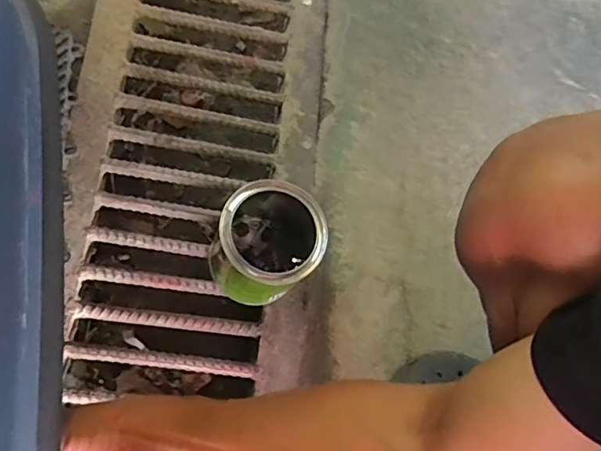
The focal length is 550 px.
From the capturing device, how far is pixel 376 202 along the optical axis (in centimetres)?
71.7

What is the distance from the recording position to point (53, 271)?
40.5 cm

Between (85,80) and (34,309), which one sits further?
(85,80)

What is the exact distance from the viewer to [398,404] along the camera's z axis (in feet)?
1.225

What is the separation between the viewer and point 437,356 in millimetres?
627

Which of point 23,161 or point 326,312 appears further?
point 326,312

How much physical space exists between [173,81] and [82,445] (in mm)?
493

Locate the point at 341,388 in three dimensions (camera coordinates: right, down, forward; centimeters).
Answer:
(2.9, 11.9, 40.0)

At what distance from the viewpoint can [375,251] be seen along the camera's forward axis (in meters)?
0.695

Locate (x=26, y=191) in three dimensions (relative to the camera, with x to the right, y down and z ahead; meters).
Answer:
(-0.207, -0.025, 0.402)

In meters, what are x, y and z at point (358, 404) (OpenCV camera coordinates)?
(0.040, 0.125, 0.383)

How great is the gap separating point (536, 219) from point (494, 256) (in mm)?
46

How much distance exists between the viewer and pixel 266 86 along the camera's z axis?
910 mm

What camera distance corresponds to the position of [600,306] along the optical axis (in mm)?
274

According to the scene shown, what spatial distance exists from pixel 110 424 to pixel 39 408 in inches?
2.70

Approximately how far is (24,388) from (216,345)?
13.90 inches

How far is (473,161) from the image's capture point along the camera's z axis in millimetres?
755

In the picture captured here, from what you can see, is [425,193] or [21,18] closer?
[21,18]

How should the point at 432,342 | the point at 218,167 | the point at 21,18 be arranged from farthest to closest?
the point at 218,167 → the point at 432,342 → the point at 21,18

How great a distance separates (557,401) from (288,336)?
407mm

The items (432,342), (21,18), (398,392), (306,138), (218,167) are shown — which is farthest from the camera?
(218,167)

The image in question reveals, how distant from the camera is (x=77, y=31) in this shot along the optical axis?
722 millimetres

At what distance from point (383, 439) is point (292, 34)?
0.617 meters
